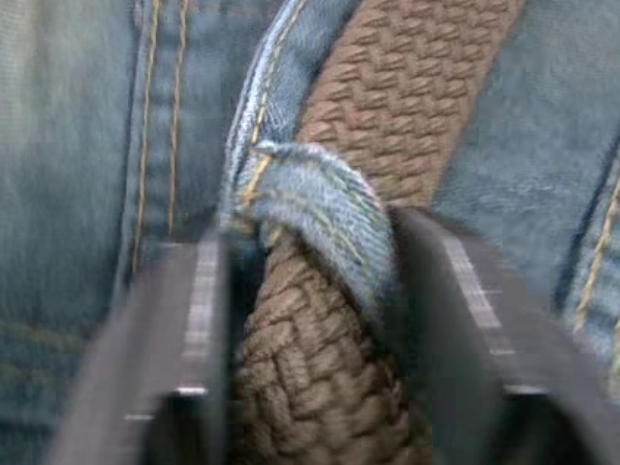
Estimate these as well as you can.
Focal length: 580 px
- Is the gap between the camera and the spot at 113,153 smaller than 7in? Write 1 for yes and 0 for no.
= 1
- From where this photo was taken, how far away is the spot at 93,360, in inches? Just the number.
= 2.5
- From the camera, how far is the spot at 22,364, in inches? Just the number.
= 3.6
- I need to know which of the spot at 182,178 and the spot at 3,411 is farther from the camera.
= spot at 182,178
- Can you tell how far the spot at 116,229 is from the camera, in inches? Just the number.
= 4.0
